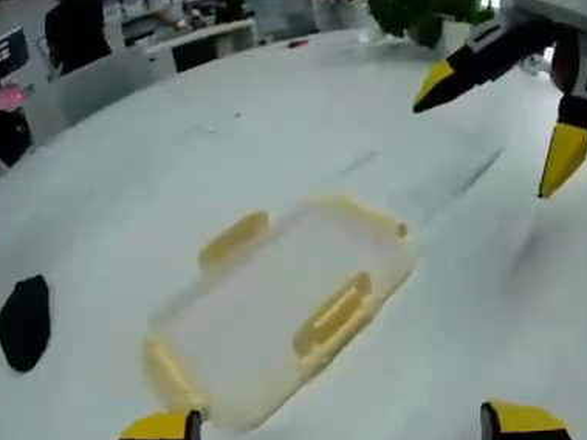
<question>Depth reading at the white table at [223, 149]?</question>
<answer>approximately 0.414m</answer>
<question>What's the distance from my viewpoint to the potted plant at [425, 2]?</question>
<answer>approximately 0.602m</answer>
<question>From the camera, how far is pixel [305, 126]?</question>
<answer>approximately 0.431m</answer>
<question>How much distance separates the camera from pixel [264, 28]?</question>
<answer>approximately 2.398m</answer>
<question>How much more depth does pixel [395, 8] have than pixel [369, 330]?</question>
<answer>approximately 0.471m</answer>
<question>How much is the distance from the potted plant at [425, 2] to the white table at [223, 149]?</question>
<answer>approximately 0.598m</answer>
